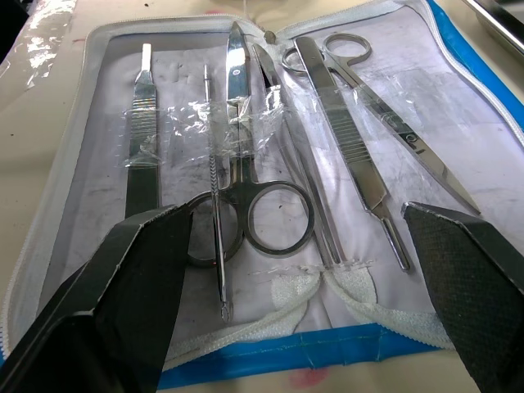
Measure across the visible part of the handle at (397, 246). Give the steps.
True span ≈ 1.7 cm
Opposite edges: (385, 218), (408, 269)
Span in pixels = √((408 - 385)² + (269 - 218)²) = 56 px
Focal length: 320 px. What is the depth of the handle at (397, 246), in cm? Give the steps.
Distance = focal length × true span / span in pixels = 320 × 1.7 / 56 = 9.7 cm
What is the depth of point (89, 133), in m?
0.129
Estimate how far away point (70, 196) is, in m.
0.110
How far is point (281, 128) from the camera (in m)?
0.126
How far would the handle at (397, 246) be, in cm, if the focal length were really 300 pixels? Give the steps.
Distance = focal length × true span / span in pixels = 300 × 1.7 / 56 = 9.1 cm
